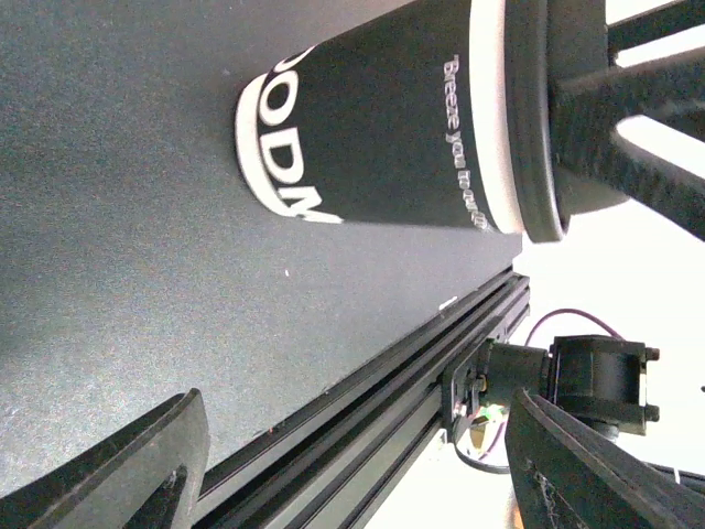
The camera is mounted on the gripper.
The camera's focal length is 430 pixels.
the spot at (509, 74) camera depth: 4 in
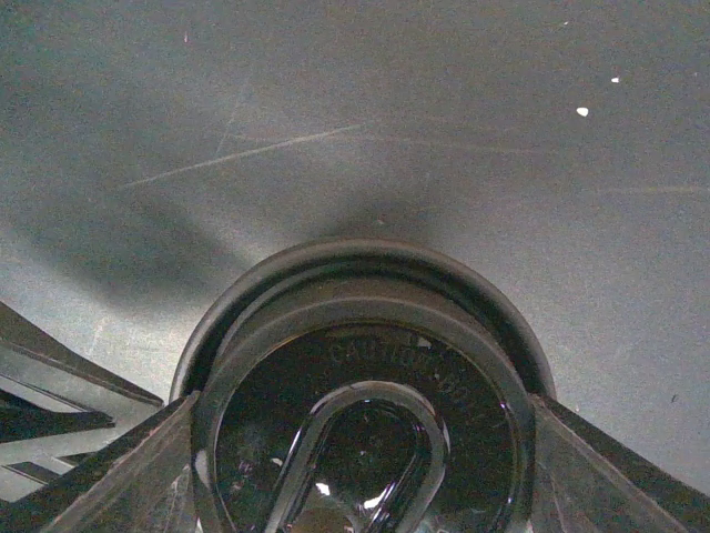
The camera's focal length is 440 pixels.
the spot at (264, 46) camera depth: 7 in
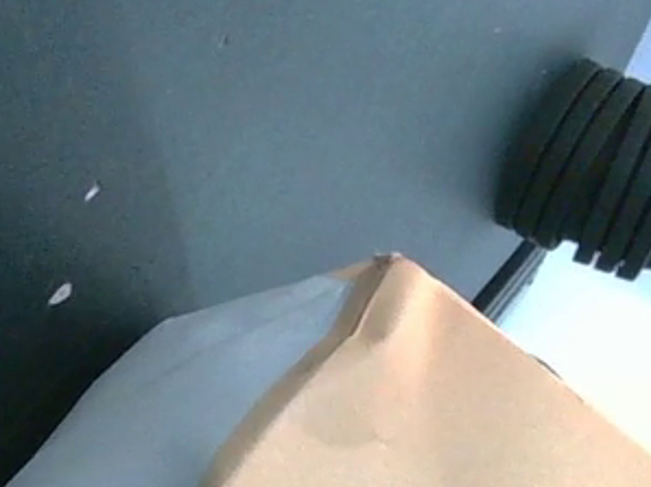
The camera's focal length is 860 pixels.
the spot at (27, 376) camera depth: 5 in
